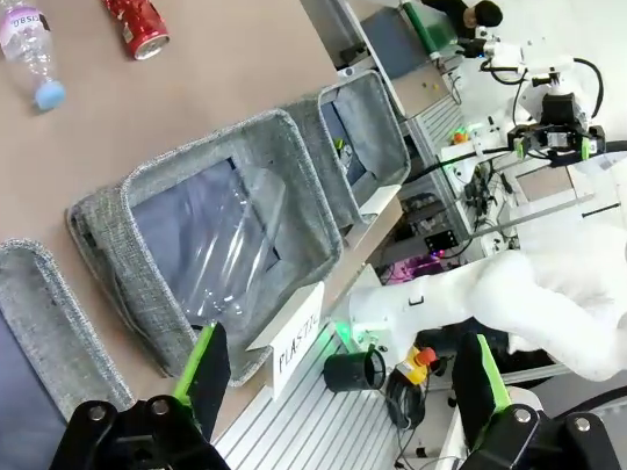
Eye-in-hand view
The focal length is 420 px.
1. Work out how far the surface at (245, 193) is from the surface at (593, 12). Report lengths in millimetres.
~2860 millimetres.
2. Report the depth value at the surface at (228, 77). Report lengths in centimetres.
~62.3 centimetres.
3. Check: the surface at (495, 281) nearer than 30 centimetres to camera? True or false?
False.
